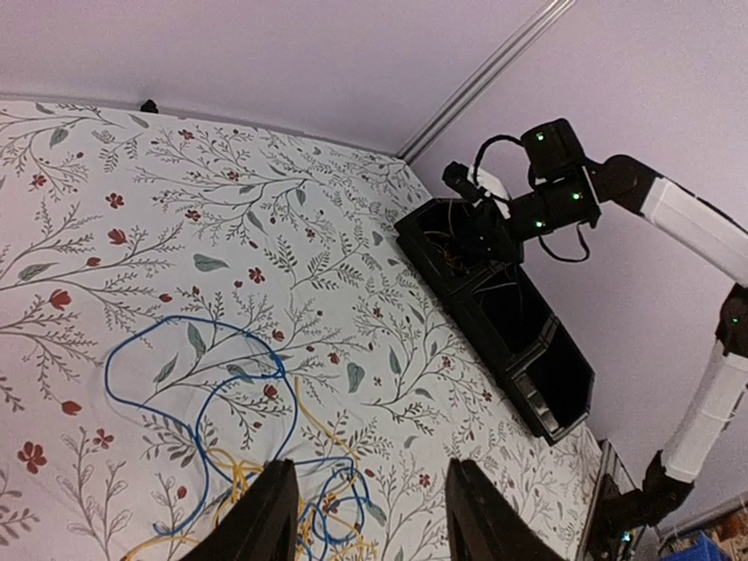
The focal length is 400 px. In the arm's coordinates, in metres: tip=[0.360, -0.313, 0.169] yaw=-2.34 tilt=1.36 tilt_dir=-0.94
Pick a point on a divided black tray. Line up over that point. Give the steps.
Divided black tray: pixel (533, 359)
Spot straight below the gripper: (188, 535)
Gap right in the image ~ 0.341 m
Gap up in the image ~ 0.249 m
Image right, in the arm's axes = (cos(yaw), sin(yaw)) = (cos(-2.34), sin(-2.34)) = (-0.696, -0.718)
Image up, in the arm's axes = (-sin(yaw), cos(yaw)) = (0.718, -0.696)
Move = gap right * image right + gap up * image up = 0.341 * (-0.696, -0.718) + 0.249 * (0.718, -0.696) = (-0.059, -0.418) m
Target = tip + move = (0.360, -0.313) + (-0.059, -0.418) = (0.301, -0.731) m
Length of the move = sqrt((-0.059)**2 + (-0.418)**2) = 0.422 m
Lined up to begin with (within 0.02 m)? 0.422 >= 0.02, so no
